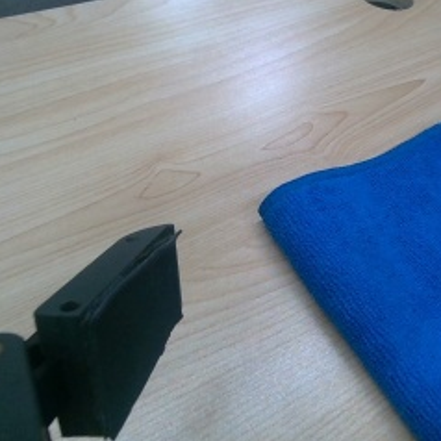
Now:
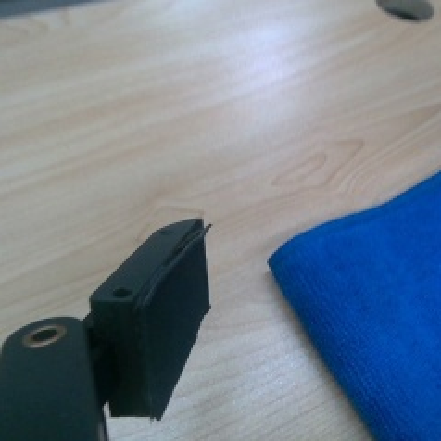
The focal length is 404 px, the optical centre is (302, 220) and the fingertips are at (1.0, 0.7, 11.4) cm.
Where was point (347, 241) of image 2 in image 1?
[330, 189]
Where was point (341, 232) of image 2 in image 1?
[325, 181]
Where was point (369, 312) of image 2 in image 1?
[350, 246]
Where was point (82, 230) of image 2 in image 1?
[90, 189]
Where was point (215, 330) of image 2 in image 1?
[212, 270]
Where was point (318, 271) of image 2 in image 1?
[303, 212]
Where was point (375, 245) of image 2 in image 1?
[356, 194]
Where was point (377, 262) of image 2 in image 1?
[358, 208]
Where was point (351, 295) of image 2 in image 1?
[332, 232]
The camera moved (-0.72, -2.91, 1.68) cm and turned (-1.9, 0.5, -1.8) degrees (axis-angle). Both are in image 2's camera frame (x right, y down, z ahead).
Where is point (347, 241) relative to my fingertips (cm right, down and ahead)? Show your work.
In image 1: (330, 189)
Lens distortion: small
With the camera's turn undone = (330, 189) rotated by (1.9, -0.5, 1.8) degrees = (328, 176)
Disparity in y = 176 − 241 = -65 px
Pixels from centre = 176 − 220 = -44 px
Depth = (focal length × move down − pixels from centre × move ahead) ÷ disparity = (404 × (-2.91) − (-44) × 1.68) ÷ (-65) = (-1175.64 − (-73.92)) ÷ (-65) = -1101.72 ÷ (-65) = 16.9 cm
Right of the camera = (x − centre x) × depth ÷ focal length = (347 − 302) × 16.9 ÷ 404 = 1.9 cm
Down from the camera = (y − centre y) × depth ÷ focal length = (241 − 220) × 16.9 ÷ 404 = 0.9 cm
From the fingertips = (right, down, depth) − fingertips = (1.9, 0.9, 16.9) − (1.0, 0.7, 11.4) = (0.9, 0.2, 5.5) cm
Between the fingers? no
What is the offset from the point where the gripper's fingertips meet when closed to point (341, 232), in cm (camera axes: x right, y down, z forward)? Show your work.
In image 1: (325, 181)
Lens distortion: small
With the camera's turn undone = (325, 181) rotated by (1.9, -0.5, 1.8) degrees = (323, 168)
Disparity in y = 168 − 232 = -64 px
Pixels from centre = 168 − 220 = -52 px
Depth = (focal length × move down − pixels from centre × move ahead) ÷ disparity = (404 × (-2.91) − (-52) × 1.68) ÷ (-64) = (-1175.64 − (-87.36)) ÷ (-64) = -1088.28 ÷ (-64) = 17.0 cm
Right of the camera = (x − centre x) × depth ÷ focal length = (341 − 302) × 17.0 ÷ 404 = 1.6 cm
Down from the camera = (y − centre y) × depth ÷ focal length = (232 − 220) × 17.0 ÷ 404 = 0.5 cm
From the fingertips = (right, down, depth) − fingertips = (1.6, 0.5, 17.0) − (1.0, 0.7, 11.4) = (0.6, -0.2, 5.6) cm
Between the fingers? no
